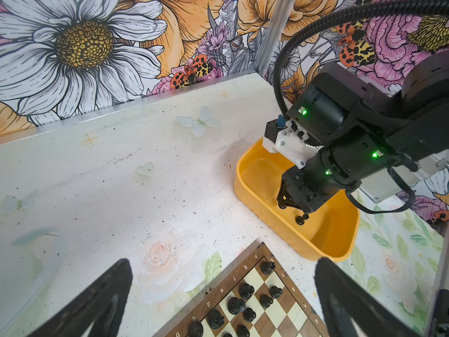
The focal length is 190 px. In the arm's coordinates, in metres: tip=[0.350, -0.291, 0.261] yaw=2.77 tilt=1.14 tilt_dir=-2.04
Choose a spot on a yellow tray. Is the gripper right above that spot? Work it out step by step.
Yellow tray: at (338, 230)
Spot straight below the gripper: (187, 306)
Gap right in the image ≈ 0.287 m
Gap up in the image ≈ 0.114 m
Image right, in the arm's axes = (cos(yaw), sin(yaw)) = (cos(2.77), sin(2.77)) = (-0.932, 0.363)
Image up, in the arm's axes = (-sin(yaw), cos(yaw)) = (-0.363, -0.932)
Move = gap right × image right + gap up × image up = 0.287 × (-0.932, 0.363) + 0.114 × (-0.363, -0.932) = (-0.309, -0.002) m
New position = tip + move = (0.350, -0.291) + (-0.309, -0.002) = (0.041, -0.293) m
Length of the move = √((-0.309)² + (-0.002)²) = 0.309 m
Lined up (within 0.02 m)? 0.309 ≥ 0.02, so no
